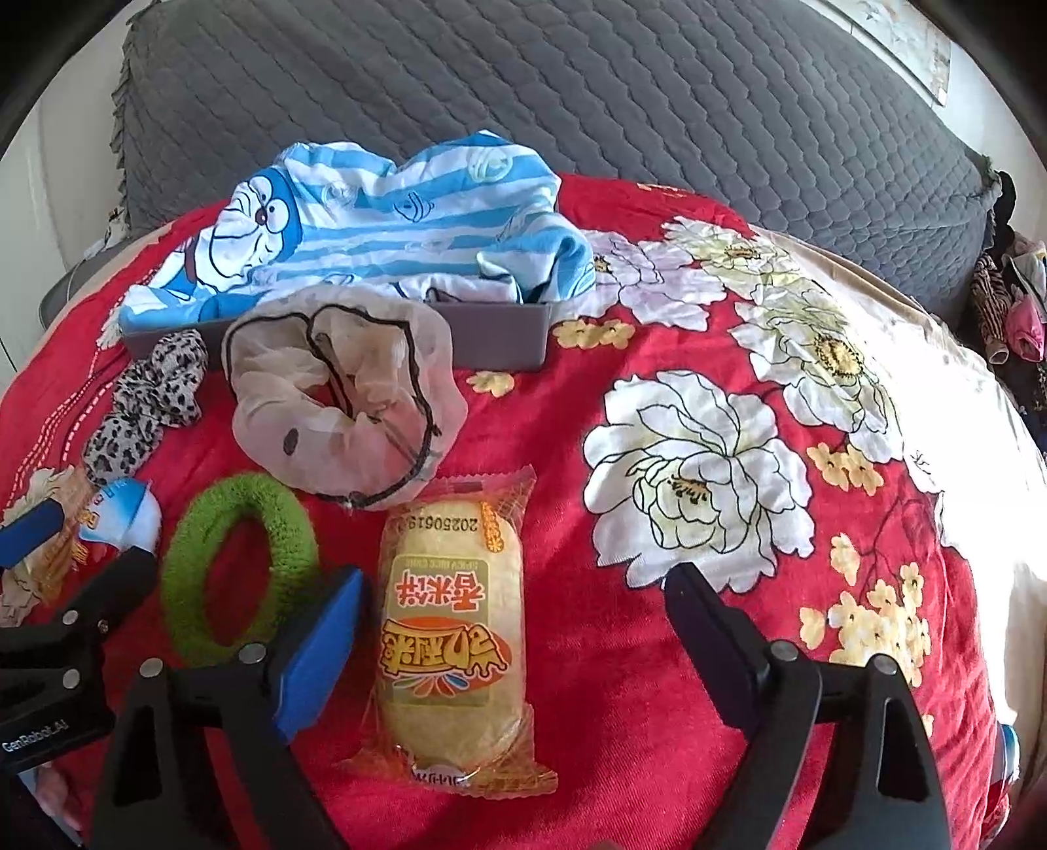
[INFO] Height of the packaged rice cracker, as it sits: 2.2 centimeters
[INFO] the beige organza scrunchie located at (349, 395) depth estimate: 14.1 centimeters
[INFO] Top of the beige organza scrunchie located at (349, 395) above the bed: 5.0 centimeters
